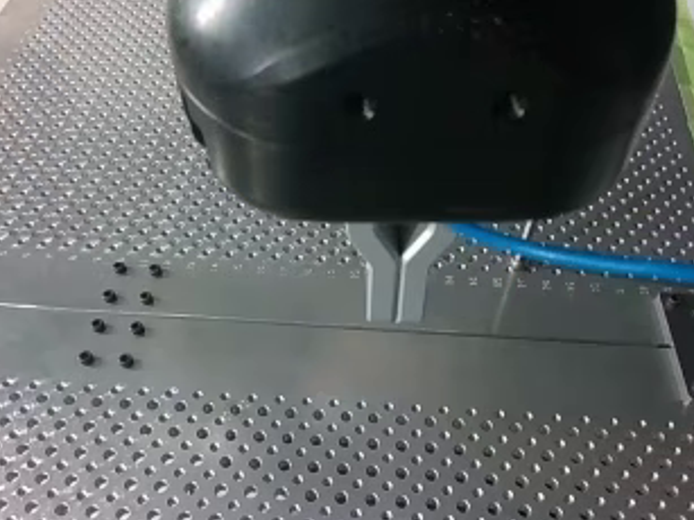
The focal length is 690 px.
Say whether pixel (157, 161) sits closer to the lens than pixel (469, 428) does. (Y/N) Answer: N
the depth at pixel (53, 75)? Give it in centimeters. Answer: approx. 75.9 centimeters
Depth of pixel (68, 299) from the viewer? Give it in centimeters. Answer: approx. 55.5 centimeters
